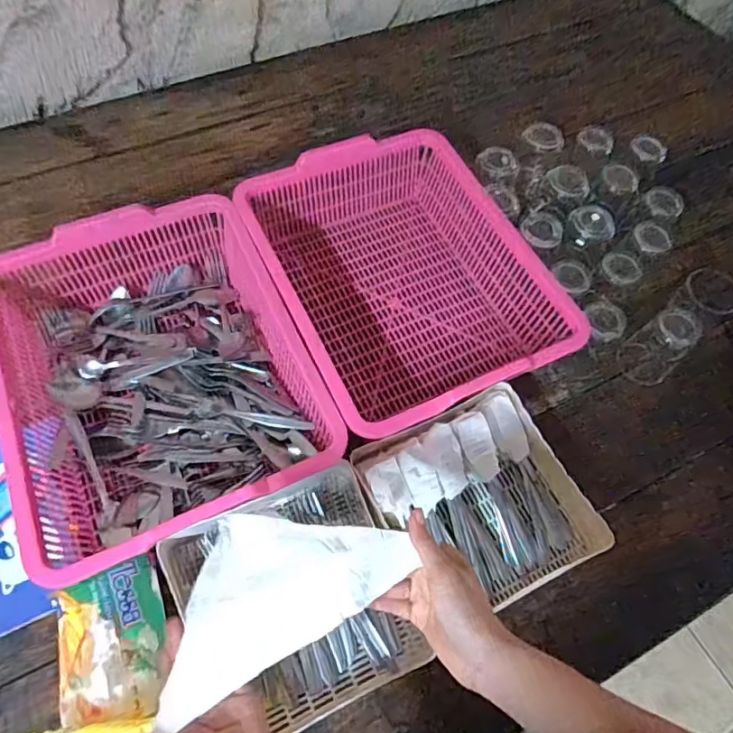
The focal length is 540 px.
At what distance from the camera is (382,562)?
0.397 m

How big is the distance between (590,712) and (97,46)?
107.5 cm

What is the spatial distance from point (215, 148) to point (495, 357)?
563 millimetres

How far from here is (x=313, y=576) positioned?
395 millimetres

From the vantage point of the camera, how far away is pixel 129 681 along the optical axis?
482 mm

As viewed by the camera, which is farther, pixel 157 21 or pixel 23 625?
pixel 157 21

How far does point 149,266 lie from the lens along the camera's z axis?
70.0 centimetres

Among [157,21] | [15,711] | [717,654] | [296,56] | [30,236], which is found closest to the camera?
[15,711]

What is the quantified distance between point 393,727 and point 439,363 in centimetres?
40.4

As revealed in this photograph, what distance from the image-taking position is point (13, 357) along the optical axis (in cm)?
60.2

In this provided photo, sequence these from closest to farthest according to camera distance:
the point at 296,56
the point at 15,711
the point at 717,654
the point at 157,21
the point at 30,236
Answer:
the point at 15,711, the point at 30,236, the point at 157,21, the point at 296,56, the point at 717,654

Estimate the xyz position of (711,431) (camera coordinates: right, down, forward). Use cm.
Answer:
(42.5, 8.1, 66.3)

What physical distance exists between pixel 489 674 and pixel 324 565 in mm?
131

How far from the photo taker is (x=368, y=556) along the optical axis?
15.57 inches

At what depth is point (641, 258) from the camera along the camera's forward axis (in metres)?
0.707

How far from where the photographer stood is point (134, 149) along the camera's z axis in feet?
2.792

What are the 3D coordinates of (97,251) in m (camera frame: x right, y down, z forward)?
(-0.330, -0.141, 0.660)

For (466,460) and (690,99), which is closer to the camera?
(466,460)

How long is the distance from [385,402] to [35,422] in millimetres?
393

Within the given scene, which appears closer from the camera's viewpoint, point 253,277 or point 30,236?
point 253,277

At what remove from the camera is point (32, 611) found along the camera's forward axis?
568 mm

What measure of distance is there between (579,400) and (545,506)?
163 millimetres

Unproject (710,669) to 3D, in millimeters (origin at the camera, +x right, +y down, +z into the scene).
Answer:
(752, 661, 1178)
